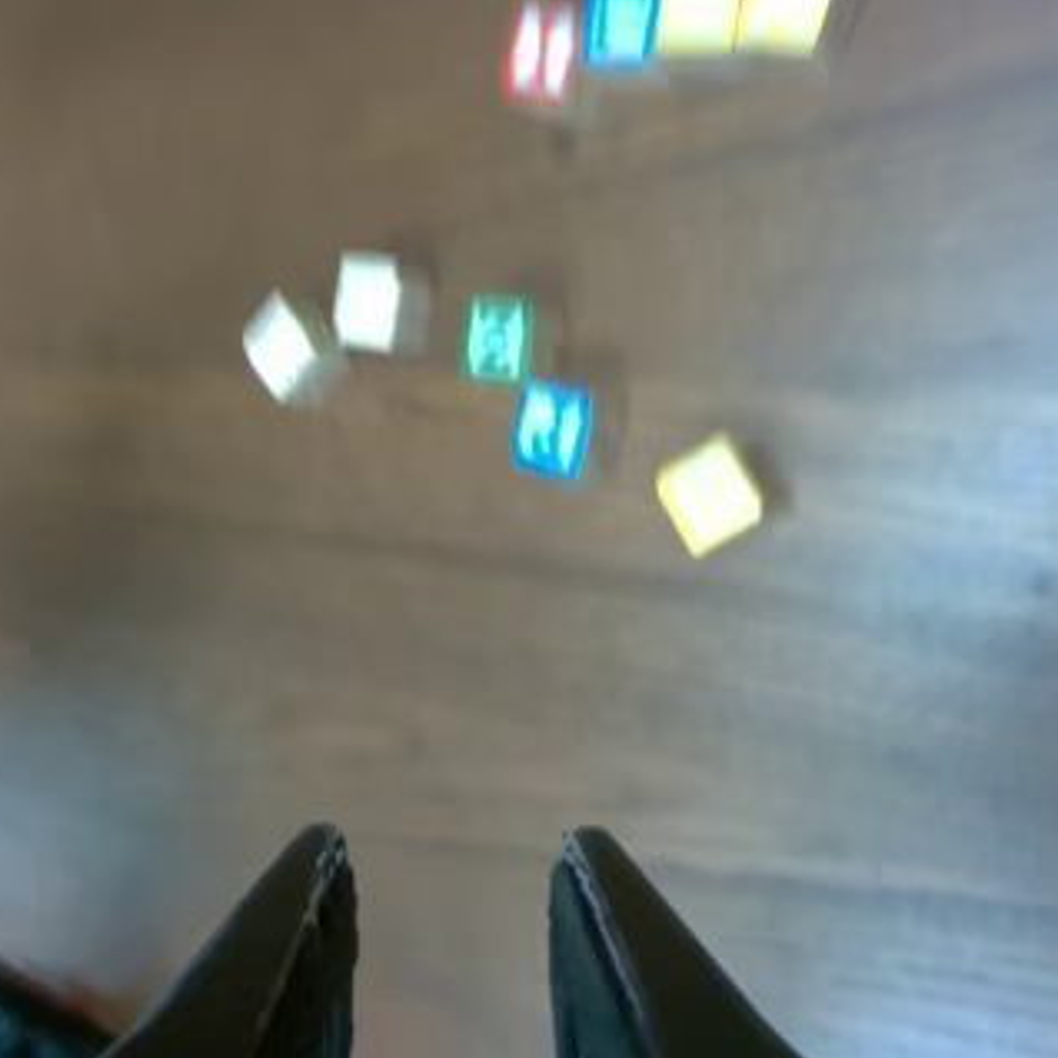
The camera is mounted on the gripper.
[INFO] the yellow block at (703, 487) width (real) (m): 0.032
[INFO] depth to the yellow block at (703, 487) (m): 0.388
